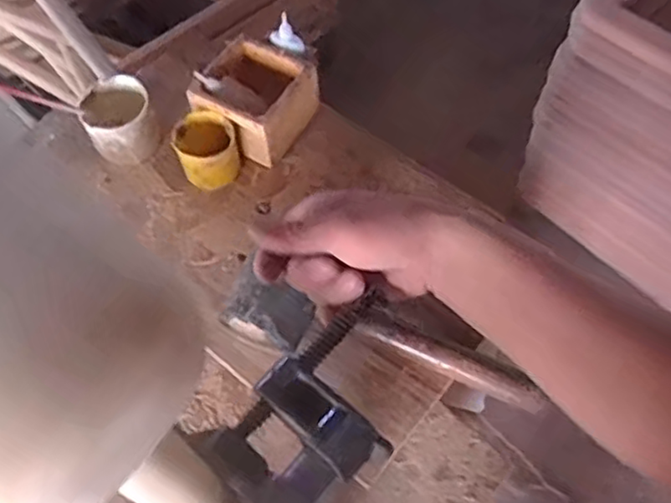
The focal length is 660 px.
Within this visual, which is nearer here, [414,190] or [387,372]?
[387,372]

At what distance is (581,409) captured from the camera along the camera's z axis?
1.362 ft

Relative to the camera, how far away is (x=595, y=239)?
1461 mm

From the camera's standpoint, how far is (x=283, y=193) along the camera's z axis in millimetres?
829

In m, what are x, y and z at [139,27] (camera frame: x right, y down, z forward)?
(-0.575, -0.658, 1.928)

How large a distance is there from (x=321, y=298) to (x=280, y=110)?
1.322ft

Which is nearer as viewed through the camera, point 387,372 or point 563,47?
point 387,372

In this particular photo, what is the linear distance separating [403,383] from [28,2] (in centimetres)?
141.0

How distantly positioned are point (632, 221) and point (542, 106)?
0.980ft

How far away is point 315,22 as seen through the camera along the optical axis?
5.539 feet

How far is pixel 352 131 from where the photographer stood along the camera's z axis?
2.786 feet

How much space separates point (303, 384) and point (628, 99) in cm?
96.2

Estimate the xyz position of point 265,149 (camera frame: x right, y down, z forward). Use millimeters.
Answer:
(-87, -126, 816)

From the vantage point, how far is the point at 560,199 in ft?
4.859

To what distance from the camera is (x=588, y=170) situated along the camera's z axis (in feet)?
4.413

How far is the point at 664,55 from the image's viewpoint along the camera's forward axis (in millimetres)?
1017

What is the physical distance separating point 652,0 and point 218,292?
45.27 inches

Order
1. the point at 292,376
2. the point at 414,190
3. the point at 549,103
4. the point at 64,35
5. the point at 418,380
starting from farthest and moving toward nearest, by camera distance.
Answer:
the point at 64,35, the point at 549,103, the point at 414,190, the point at 418,380, the point at 292,376

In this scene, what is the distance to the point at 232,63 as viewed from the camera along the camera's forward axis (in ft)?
2.763

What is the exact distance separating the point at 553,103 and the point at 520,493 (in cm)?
78.0

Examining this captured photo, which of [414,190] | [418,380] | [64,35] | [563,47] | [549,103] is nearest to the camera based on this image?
[418,380]

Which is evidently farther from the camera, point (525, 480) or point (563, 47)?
point (525, 480)

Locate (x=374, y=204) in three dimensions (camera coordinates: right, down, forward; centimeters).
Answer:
(2.5, -3.0, 42.2)
